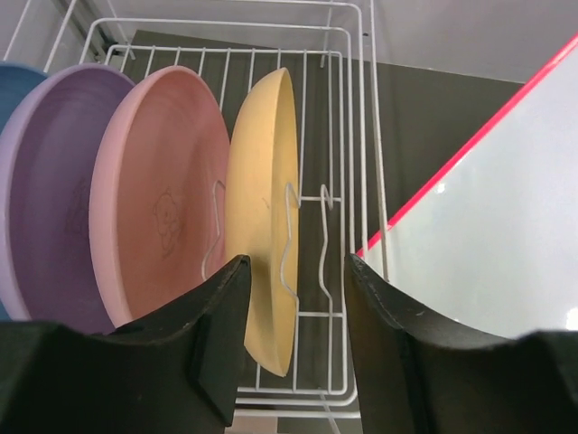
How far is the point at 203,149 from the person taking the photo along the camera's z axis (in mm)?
269

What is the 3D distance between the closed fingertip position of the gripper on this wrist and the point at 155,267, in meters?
0.119

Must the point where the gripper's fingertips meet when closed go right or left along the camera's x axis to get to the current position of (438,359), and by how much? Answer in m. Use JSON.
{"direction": "right", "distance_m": 0.019}

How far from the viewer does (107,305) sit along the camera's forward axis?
6.45 inches

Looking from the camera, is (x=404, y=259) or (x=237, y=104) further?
(x=237, y=104)

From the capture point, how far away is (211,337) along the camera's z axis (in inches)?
3.37

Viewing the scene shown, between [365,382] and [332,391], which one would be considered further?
[332,391]

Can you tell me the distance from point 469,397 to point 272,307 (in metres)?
0.121

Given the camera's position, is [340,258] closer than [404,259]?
No

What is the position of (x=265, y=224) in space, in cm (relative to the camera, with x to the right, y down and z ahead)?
(-1.2, 0.3, 15.5)

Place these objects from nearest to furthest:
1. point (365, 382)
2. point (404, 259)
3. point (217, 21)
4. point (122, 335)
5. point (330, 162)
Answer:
point (122, 335) < point (365, 382) < point (404, 259) < point (330, 162) < point (217, 21)

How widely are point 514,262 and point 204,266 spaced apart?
233mm

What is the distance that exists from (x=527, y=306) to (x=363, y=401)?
217mm

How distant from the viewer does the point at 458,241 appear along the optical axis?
0.904 ft

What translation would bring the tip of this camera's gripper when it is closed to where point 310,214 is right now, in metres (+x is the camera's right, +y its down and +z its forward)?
(0.016, -0.022, 0.208)

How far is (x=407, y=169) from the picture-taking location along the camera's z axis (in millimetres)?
383

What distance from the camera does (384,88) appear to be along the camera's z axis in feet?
1.385

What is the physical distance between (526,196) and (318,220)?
177mm

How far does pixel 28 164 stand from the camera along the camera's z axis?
0.171m

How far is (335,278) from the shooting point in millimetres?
335

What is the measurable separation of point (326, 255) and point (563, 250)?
186 mm

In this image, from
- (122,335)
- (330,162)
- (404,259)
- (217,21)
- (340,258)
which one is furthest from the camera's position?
(217,21)

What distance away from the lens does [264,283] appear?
0.520 feet

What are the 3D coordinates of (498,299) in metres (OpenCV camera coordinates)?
(0.157, 0.063, 0.267)

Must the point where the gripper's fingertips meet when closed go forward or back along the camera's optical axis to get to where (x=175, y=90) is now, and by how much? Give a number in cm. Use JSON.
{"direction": "forward", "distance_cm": 6.7}

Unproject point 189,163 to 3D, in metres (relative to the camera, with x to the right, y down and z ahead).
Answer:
(-0.076, -0.040, 0.256)

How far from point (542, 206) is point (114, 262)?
10.84 inches
